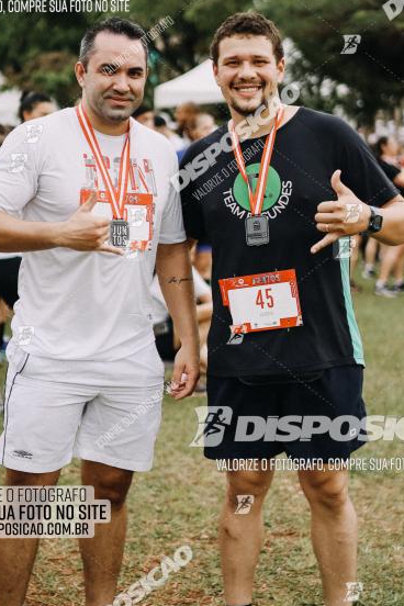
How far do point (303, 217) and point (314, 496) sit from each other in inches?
39.1

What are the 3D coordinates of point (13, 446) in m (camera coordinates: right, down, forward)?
(-0.63, 0.48, 3.27)

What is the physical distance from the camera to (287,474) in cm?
596

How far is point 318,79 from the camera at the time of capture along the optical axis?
81.2 feet

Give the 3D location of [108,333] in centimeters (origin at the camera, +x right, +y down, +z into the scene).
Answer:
(-32, 10, 332)

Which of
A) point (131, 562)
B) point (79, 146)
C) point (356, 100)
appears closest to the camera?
point (79, 146)

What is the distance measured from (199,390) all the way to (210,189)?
14.5 ft

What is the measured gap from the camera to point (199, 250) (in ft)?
26.9

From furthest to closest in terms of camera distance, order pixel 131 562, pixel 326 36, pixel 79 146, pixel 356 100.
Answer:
pixel 356 100, pixel 326 36, pixel 131 562, pixel 79 146

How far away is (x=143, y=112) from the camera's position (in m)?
10.3

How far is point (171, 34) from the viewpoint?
26767 millimetres

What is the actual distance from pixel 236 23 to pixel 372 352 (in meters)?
6.40

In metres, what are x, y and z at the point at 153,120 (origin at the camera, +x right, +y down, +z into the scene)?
(-0.51, -1.93, 10.21)

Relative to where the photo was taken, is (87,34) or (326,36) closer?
(87,34)

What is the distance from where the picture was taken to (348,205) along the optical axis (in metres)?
3.11

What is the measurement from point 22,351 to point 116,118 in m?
0.85

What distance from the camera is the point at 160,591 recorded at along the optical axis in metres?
4.29

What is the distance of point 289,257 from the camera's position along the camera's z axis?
334 centimetres

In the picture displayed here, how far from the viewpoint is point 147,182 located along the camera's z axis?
3400 millimetres

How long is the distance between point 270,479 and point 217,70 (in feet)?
4.85

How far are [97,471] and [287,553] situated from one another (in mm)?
1548

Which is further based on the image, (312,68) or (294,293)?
(312,68)

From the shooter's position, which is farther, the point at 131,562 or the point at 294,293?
the point at 131,562
